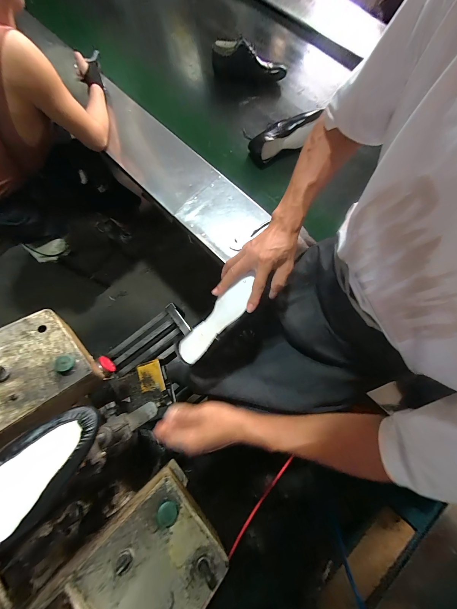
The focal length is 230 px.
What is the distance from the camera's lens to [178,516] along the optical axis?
1.657ft

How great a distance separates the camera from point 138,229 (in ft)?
4.701

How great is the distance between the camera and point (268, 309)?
529 millimetres

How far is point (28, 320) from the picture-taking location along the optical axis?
603 millimetres

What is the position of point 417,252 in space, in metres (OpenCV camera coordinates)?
(0.215, -0.059, 0.260)

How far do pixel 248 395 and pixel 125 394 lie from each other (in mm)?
687

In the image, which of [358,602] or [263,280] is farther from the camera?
[358,602]

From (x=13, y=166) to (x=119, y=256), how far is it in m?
0.673

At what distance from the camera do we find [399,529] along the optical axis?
23.02 inches

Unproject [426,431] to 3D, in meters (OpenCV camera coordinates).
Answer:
(0.234, 0.150, 0.270)

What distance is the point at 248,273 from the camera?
42.5cm

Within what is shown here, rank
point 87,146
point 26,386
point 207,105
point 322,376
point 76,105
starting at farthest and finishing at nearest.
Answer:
point 207,105 → point 87,146 → point 76,105 → point 26,386 → point 322,376

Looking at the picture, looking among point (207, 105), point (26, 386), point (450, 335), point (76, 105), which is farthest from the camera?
point (207, 105)

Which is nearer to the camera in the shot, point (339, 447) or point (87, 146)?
point (339, 447)

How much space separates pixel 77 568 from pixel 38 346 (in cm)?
46.8

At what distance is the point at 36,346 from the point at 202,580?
2.115 ft

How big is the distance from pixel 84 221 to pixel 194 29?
99.0 cm

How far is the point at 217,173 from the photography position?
78.4cm

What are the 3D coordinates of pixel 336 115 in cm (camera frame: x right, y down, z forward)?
(16.9, -29.4, 35.6)

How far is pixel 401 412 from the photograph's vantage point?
0.305 metres

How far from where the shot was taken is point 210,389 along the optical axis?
0.541m

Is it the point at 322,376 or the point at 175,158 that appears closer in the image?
the point at 322,376

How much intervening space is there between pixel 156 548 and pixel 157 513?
5.9cm
